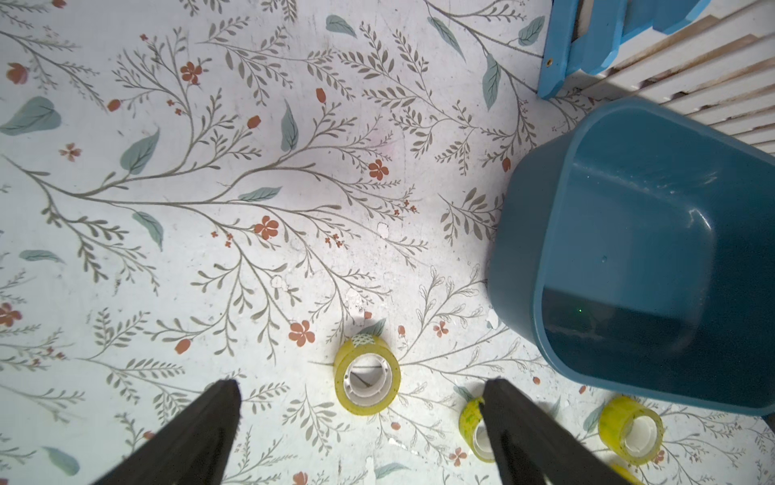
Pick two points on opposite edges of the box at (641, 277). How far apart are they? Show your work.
True size ≈ 16.8 cm
Endpoints: (621, 392), (671, 110)
Apparent size = √((671 − 621)² + (392 − 110)²) = 286 px
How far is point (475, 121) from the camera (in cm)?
21.8
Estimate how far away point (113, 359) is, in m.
0.181
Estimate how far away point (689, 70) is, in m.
0.194
